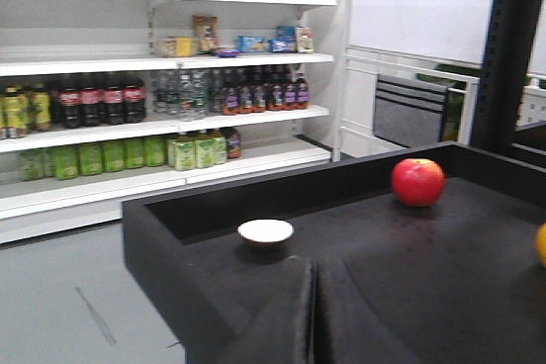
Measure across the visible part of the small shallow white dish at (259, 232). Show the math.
Actual size ≈ 7.9 cm
Endpoints: (238, 232), (292, 232)
Size in pixels = 292 − 238 = 54 px
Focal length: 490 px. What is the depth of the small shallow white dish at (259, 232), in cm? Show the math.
Distance = focal length × actual size ÷ size in pixels = 490 × 7.9 ÷ 54 = 71.7 cm
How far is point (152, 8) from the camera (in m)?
2.481
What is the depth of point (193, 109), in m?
2.494
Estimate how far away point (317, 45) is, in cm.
306.4
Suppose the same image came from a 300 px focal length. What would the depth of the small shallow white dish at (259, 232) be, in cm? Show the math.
Distance = focal length × actual size ÷ size in pixels = 300 × 7.9 ÷ 54 = 43.9 cm
